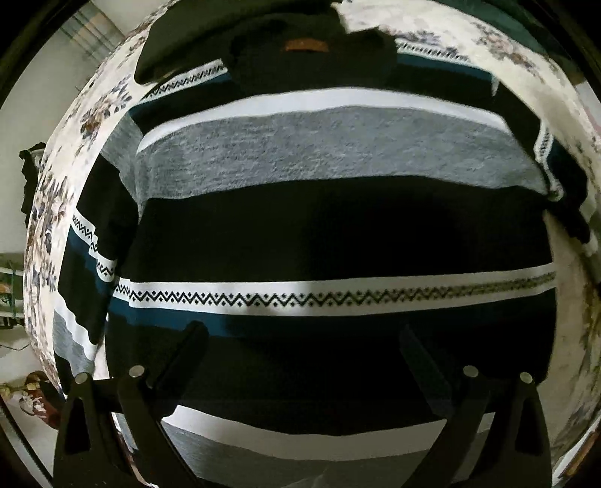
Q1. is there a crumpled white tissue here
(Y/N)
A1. N

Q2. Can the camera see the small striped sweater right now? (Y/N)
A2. Y

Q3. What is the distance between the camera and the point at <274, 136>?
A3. 155 millimetres

